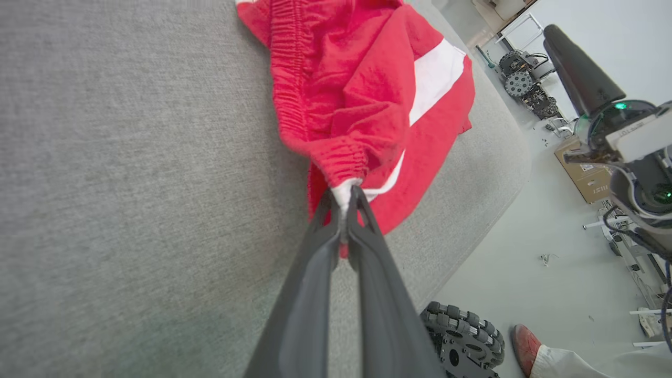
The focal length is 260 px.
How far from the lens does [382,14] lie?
0.629ft

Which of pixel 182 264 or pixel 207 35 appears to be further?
pixel 207 35

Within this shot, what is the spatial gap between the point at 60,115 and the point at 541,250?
166.8 cm

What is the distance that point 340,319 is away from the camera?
14.2 cm

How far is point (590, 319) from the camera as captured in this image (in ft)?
3.987

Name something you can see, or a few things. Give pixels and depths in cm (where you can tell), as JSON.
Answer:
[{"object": "robot wheel", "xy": [462, 335]}, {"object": "shorts", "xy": [363, 94], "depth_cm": 14.7}]

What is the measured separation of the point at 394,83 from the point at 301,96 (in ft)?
0.190

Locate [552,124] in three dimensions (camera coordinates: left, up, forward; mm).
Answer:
(-2193, 572, 2547)

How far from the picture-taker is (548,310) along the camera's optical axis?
1.055 meters

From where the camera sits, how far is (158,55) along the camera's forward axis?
12.9 centimetres

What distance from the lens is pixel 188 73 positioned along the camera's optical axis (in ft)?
0.441

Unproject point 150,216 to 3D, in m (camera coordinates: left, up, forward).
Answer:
(0.076, -0.015, 0.104)

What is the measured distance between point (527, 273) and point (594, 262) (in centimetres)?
99.1

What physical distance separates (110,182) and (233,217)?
50 mm

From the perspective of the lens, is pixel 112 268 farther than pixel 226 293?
No

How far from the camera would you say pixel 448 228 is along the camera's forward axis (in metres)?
0.236

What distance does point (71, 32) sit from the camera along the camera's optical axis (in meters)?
0.109

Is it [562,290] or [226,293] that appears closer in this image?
[226,293]
